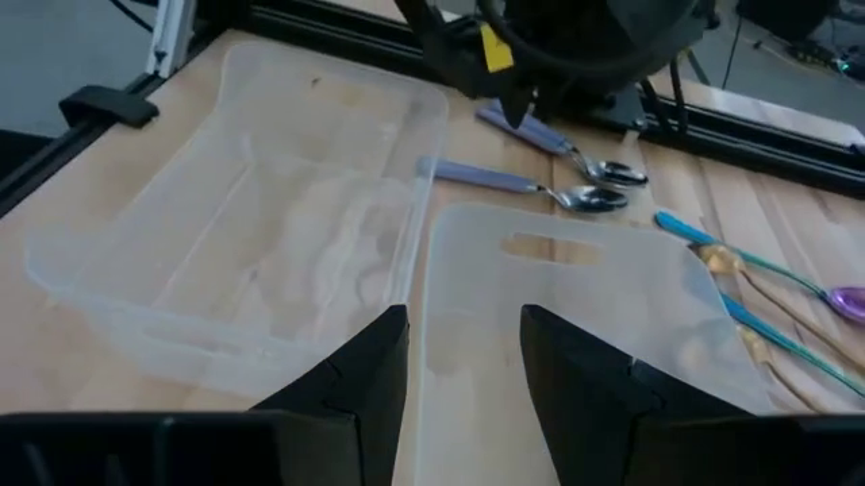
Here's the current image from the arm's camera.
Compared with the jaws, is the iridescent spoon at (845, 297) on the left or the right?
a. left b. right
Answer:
b. right
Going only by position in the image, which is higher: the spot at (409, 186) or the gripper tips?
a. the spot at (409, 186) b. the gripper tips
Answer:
a. the spot at (409, 186)
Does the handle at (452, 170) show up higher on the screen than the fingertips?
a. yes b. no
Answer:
a. yes
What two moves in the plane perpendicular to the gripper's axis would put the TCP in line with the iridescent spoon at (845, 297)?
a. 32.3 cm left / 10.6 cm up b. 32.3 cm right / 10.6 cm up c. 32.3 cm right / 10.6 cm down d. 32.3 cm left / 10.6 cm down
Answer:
c. 32.3 cm right / 10.6 cm down
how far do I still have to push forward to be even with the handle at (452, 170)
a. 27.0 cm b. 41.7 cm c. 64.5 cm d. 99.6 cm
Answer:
a. 27.0 cm
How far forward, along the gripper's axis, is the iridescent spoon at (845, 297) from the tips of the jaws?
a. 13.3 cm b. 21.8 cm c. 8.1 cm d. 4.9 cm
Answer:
b. 21.8 cm
